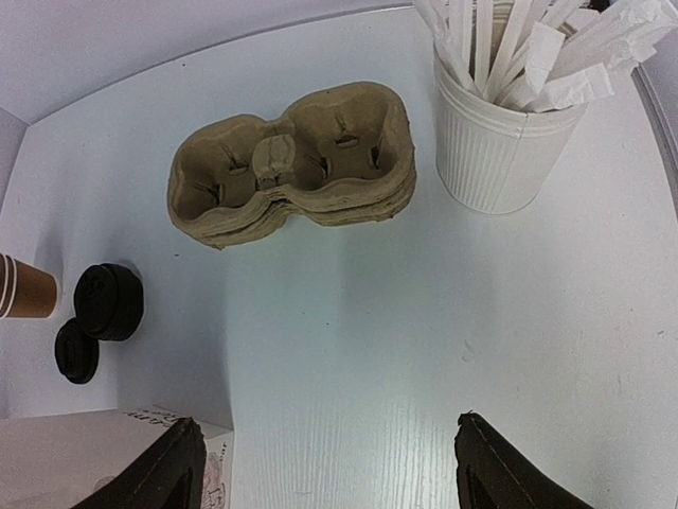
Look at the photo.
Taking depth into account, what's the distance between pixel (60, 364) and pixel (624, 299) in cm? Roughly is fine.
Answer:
The distance of pixel (60, 364) from pixel (624, 299) is about 65cm.
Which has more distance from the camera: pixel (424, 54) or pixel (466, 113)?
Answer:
Seen from the camera, of pixel (466, 113) and pixel (424, 54) the further one is pixel (424, 54).
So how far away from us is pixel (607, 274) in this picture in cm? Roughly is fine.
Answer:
The range from the camera to pixel (607, 274) is 27cm.
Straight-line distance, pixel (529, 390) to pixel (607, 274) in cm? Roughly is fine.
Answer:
Pixel (607, 274) lies at a distance from pixel (529, 390) of about 13cm.
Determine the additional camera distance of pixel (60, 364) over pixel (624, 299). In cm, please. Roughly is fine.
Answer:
The front-to-back separation from pixel (624, 299) back to pixel (60, 364) is 12cm.
